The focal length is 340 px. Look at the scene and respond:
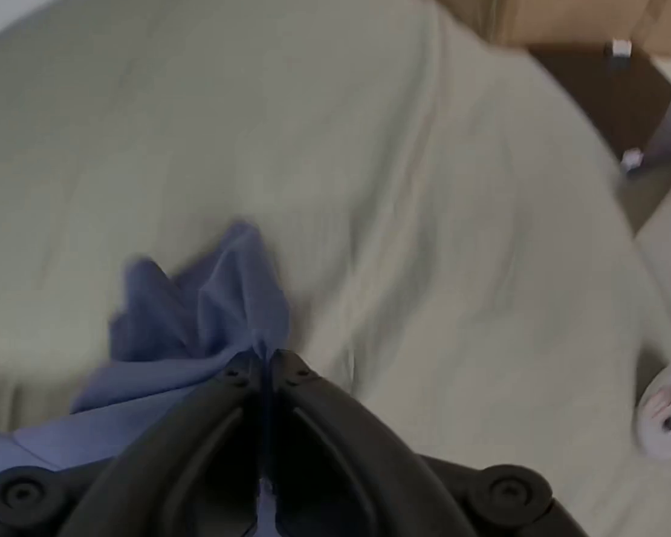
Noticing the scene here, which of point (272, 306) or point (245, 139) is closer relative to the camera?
point (272, 306)

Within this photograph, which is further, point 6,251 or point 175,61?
point 175,61

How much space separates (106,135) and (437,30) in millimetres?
335

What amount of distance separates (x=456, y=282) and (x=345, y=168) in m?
0.100

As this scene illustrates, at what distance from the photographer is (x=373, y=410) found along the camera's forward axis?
0.171 m

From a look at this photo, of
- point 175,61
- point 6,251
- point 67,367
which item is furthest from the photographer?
point 175,61

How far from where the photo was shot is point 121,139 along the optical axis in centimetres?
23.0

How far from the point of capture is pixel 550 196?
216mm

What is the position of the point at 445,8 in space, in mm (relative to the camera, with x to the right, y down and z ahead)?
(142, -281, 303)

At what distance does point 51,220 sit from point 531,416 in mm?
355

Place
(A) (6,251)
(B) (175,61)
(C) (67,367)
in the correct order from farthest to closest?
(B) (175,61) → (A) (6,251) → (C) (67,367)

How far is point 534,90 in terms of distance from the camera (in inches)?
10.01

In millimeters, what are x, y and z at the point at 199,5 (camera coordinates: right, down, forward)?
(-153, -319, 309)

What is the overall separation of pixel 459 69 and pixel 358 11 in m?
0.131

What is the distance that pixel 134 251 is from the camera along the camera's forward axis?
0.196 m

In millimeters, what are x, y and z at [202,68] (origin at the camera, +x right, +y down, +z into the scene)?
(-117, -183, 260)

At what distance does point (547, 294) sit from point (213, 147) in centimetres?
24.7

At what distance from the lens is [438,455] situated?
0.536ft

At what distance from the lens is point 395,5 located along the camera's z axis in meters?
0.299

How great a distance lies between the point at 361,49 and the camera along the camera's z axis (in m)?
0.267

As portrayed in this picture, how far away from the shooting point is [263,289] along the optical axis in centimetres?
18.4

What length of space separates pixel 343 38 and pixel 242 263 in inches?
9.34
